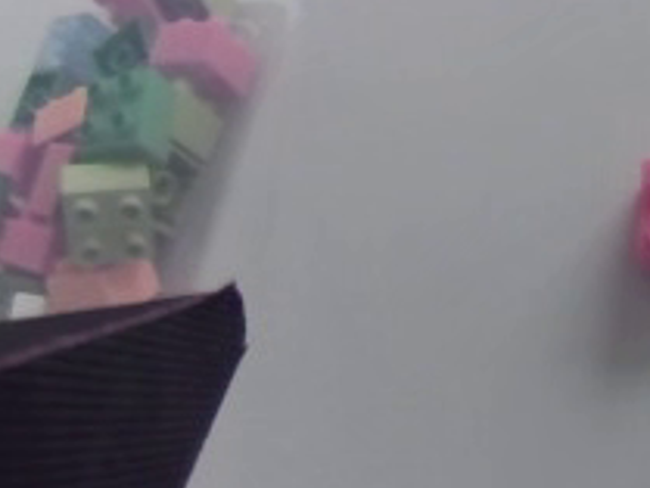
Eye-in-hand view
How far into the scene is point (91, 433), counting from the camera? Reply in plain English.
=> I'd say 7.9 centimetres.
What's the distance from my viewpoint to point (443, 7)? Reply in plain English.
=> Somewhere near 26.8 centimetres.
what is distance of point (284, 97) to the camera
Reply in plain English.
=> Somewhere near 28.7 centimetres.
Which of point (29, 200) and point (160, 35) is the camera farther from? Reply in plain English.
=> Point (160, 35) is the farther one.
